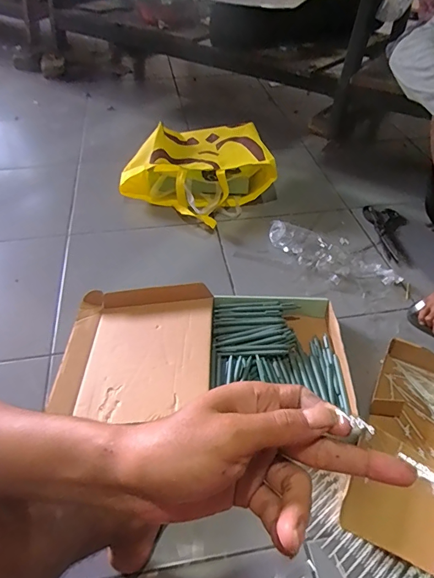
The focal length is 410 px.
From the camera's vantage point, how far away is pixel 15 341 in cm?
91.3

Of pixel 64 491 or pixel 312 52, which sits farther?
pixel 312 52

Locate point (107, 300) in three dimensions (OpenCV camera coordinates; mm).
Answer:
(-237, 25, 878)

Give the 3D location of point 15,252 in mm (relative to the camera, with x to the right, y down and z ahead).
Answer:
(-515, -92, 1043)

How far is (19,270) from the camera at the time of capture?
0.99 m

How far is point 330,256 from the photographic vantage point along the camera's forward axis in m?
1.02

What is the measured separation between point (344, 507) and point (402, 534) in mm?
84

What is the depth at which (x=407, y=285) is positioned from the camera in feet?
3.22

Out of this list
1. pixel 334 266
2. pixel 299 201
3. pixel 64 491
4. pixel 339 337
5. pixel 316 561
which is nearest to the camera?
pixel 64 491

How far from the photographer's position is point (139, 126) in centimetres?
142.7

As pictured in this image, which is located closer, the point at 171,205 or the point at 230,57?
the point at 171,205

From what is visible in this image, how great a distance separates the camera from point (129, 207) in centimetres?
118.3

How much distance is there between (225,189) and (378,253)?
0.46m

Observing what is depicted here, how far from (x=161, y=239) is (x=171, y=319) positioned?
0.33 metres

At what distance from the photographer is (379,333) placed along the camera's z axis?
0.88 m

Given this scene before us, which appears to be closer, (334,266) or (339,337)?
(339,337)

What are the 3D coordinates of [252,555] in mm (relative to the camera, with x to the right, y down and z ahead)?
(51, 384, 588)

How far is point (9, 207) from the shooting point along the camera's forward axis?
1.22 metres

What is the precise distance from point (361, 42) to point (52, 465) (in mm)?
1420

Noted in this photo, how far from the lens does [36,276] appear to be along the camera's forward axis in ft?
3.22

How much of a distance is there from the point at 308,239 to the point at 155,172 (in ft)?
1.57

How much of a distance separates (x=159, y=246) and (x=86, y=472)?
0.88 meters

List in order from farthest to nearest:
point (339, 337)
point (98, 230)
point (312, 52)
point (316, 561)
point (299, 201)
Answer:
point (312, 52), point (299, 201), point (98, 230), point (339, 337), point (316, 561)
